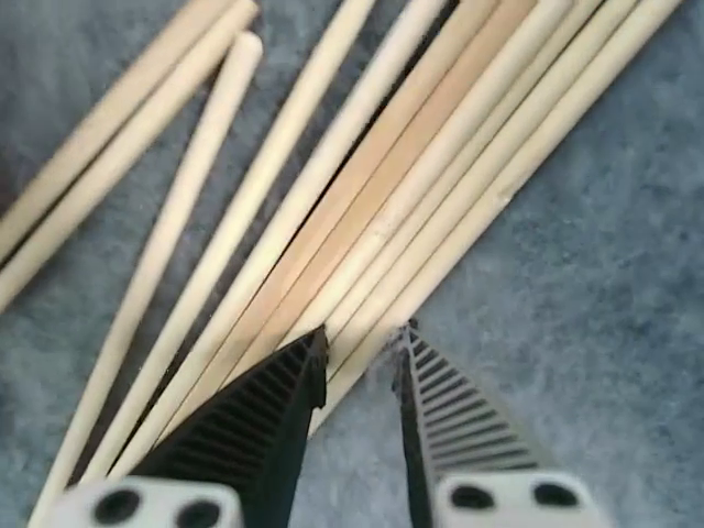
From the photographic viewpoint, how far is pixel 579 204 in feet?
0.363

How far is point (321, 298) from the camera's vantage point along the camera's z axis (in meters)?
0.125

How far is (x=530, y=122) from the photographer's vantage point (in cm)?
10.4

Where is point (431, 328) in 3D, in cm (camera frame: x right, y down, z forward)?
(2.0, 1.6, 12.7)

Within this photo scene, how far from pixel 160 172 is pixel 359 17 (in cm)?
5.6

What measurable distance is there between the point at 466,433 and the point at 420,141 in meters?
0.060

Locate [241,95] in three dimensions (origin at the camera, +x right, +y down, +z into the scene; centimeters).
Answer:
(-2.4, -3.7, 10.7)

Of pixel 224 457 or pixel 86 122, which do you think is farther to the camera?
pixel 86 122

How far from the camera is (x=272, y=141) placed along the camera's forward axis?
0.109m

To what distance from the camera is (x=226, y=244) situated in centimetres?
11.9

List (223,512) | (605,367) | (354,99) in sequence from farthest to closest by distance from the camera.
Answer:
1. (605,367)
2. (354,99)
3. (223,512)

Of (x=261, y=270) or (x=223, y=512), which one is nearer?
(x=223, y=512)

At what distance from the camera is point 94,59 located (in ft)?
0.351

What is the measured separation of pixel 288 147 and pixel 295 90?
12mm

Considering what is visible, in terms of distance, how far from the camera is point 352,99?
0.105 metres

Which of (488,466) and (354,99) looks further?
(354,99)

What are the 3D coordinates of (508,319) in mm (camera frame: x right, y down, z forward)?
(39, 13, 124)

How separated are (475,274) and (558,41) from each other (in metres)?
0.052

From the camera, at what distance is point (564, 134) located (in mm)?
104

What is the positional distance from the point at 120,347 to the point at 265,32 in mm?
88

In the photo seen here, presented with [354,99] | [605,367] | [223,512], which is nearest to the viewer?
[223,512]

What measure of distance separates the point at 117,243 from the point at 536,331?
10.7 cm

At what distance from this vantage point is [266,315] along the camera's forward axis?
0.420ft
